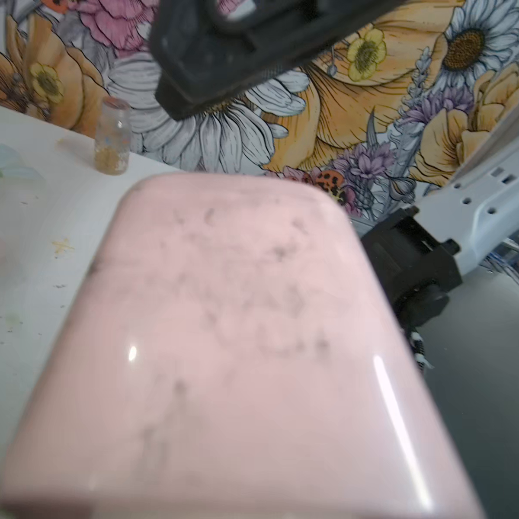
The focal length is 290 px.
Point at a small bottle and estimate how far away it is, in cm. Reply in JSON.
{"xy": [113, 136], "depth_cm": 41.9}
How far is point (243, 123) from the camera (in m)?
0.536
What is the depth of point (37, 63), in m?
0.507
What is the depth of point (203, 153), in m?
0.579
